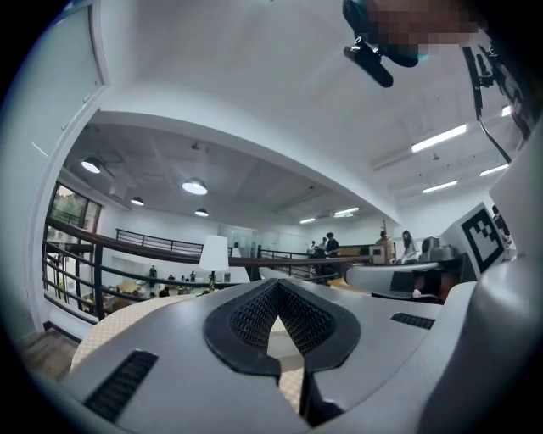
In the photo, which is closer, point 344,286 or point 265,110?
point 344,286

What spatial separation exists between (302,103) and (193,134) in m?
2.03

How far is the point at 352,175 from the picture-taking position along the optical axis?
2247 mm

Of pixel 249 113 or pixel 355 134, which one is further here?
pixel 355 134

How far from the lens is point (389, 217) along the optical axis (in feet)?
10.38

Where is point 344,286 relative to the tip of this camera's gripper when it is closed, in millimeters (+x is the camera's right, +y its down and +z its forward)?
(684, 639, 982)

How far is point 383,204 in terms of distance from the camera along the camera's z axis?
116.90 inches

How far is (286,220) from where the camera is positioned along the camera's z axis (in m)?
6.13

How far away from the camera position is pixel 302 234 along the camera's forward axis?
6213mm

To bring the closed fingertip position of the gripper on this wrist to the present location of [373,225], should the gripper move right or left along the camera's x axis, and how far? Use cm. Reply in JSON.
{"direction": "right", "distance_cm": 416.8}

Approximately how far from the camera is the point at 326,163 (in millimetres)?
1821

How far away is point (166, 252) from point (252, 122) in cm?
155.4

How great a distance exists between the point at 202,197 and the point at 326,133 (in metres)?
4.74

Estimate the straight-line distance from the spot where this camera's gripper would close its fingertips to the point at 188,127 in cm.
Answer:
150.9

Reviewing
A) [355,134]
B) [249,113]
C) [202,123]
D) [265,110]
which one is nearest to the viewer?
[202,123]

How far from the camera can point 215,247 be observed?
0.59 meters

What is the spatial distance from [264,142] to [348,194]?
1.75 m

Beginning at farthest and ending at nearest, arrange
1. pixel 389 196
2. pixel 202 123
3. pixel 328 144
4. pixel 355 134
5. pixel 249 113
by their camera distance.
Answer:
pixel 389 196 → pixel 355 134 → pixel 328 144 → pixel 249 113 → pixel 202 123

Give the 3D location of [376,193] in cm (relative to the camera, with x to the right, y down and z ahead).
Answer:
(270.3, -60.6, 285.8)

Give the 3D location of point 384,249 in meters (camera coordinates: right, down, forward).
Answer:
(2.460, 0.741, 2.296)

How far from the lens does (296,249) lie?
5.96m

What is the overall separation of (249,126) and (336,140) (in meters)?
1.98

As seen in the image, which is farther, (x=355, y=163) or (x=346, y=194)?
(x=355, y=163)

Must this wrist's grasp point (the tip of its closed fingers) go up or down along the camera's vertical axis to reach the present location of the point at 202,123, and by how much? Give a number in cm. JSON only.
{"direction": "up", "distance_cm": 94.6}

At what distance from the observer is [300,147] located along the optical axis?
1599mm

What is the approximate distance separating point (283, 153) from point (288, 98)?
4.602ft

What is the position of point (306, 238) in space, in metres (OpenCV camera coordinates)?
(1.620, 1.108, 6.247)
